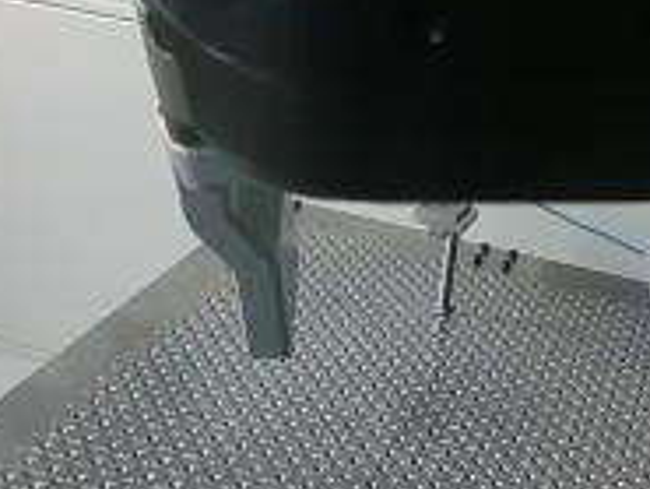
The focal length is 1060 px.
Can you tell how far the surface at (8, 445) is from the camera? No need to be exact.
746 millimetres from the camera.
Depth-wise, the surface at (205, 381) or the surface at (68, 36): which comes first?
That would be the surface at (205, 381).
Is the surface at (72, 304) nearer the camera than the surface at (349, 314), or is it the reverse?
the surface at (349, 314)
Depth ordering question: the surface at (332, 223) in front of the surface at (96, 110) relative to the camera? Reply YES or NO.
YES.
